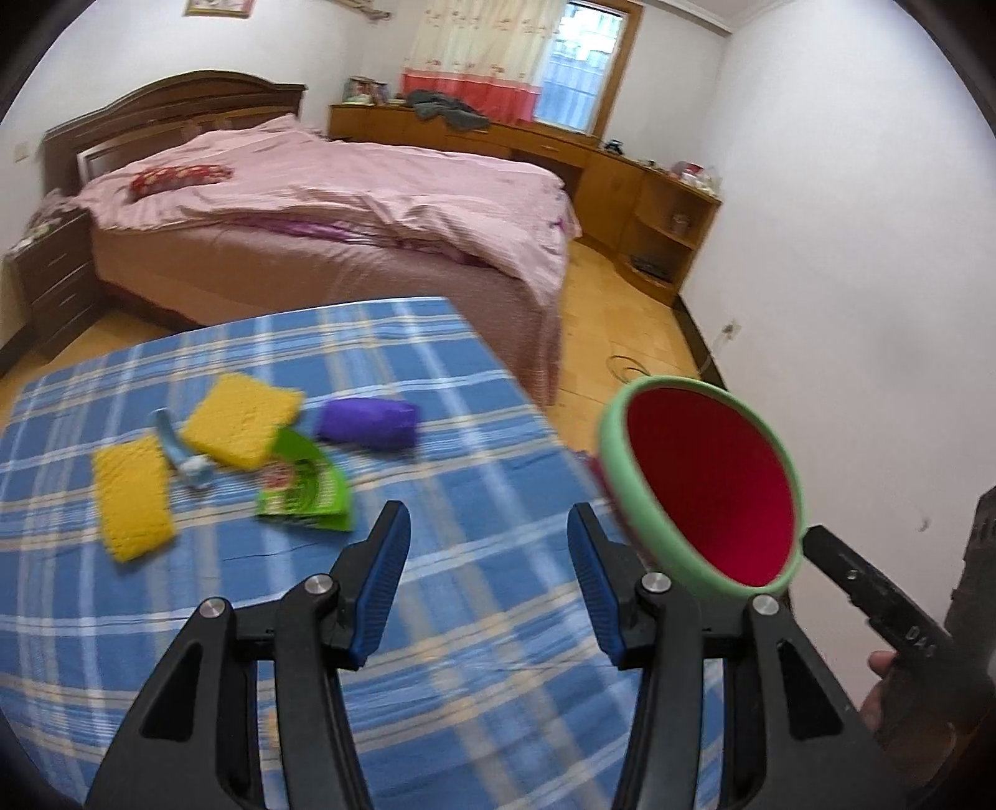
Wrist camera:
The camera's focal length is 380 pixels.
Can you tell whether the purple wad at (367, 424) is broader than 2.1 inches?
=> no
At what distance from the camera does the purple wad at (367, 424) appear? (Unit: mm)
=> That's 248 millimetres.
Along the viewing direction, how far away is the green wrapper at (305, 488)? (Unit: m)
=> Depth: 0.214 metres.
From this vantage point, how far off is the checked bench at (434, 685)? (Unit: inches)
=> The depth is 6.2 inches.
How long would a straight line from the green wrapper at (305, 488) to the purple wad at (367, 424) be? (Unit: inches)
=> I get 2.4 inches.
